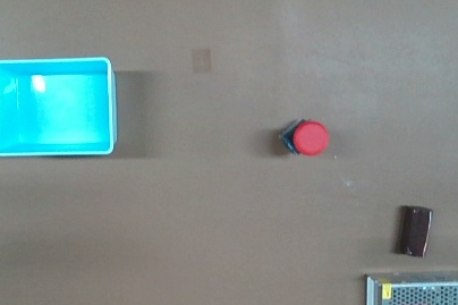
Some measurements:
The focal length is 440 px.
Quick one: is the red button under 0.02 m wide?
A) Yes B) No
B)
